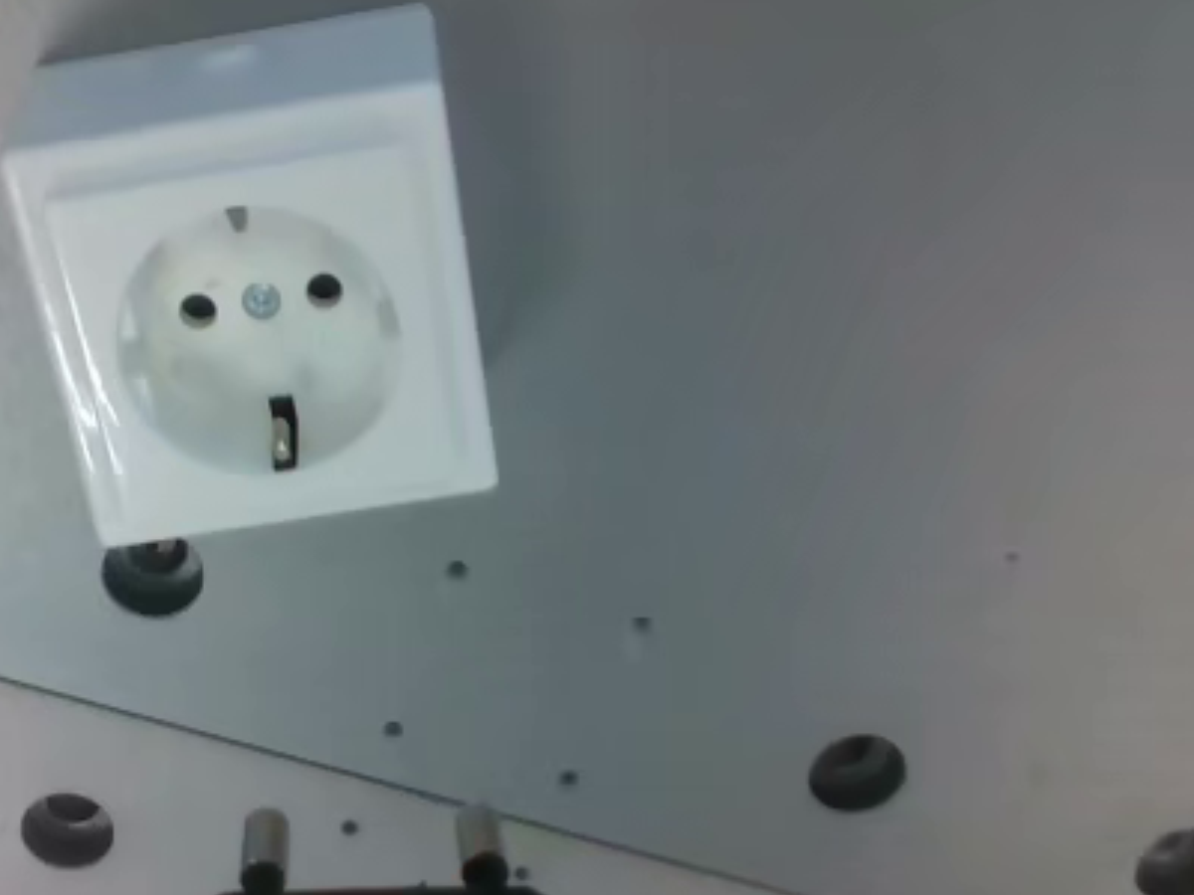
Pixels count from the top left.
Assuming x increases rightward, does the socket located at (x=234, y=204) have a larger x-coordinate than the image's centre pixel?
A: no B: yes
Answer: A
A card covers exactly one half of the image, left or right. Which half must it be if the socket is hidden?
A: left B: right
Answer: A
